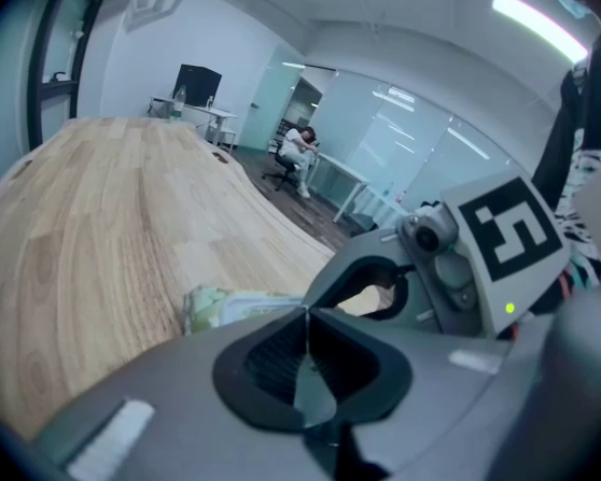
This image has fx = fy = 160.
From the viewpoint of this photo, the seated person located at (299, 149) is 2.3 m away.
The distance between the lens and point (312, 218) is 2.3 m.
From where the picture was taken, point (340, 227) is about 2.5 m away.
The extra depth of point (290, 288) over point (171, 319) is 0.1 m.
